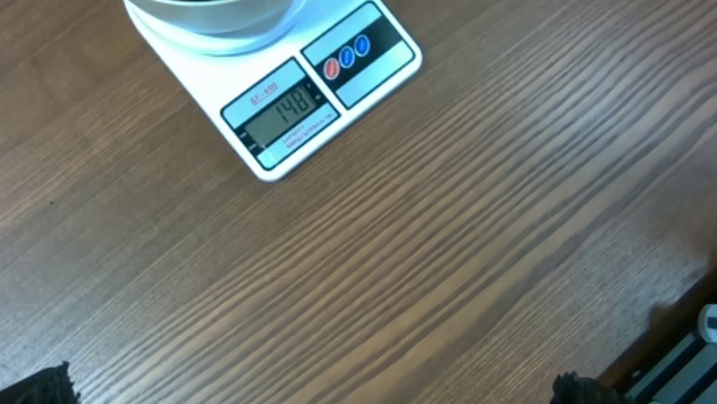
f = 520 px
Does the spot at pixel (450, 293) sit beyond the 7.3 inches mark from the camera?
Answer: yes
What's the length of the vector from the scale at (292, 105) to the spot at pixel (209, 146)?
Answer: 2.7 inches
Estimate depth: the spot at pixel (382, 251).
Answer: 14.5 inches
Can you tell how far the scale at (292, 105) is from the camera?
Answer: 14.4 inches
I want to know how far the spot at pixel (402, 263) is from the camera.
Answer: 14.5 inches
